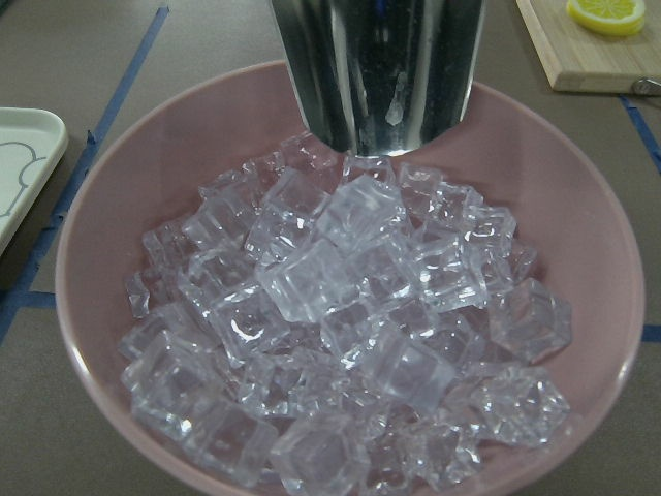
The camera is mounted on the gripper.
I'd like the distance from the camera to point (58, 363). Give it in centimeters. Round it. roughly 24 centimeters
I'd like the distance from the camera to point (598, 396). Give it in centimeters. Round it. roughly 14 centimeters
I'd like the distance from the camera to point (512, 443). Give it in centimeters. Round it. roughly 14 centimeters
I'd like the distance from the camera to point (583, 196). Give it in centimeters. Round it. roughly 19 centimeters
